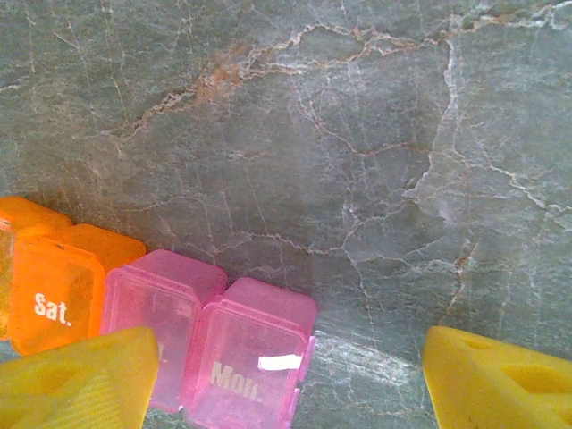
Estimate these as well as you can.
### Check: the surface at (50, 77) nearer than 300 millimetres to camera?
yes

### Which one is closer up, the surface at (182, 147) or the surface at (535, 17)?
the surface at (535, 17)

### Find the distance between the surface at (348, 387) and the camera. Roughly is fine. Don't use digits.
one hundred nine millimetres

### Quick one: depth of the surface at (527, 311)? Roughly is fine. Don't use digits.
ninety-three millimetres

### How far back from the lens is the surface at (555, 312)? Roughly is fine. Don't use digits.
ninety-two millimetres

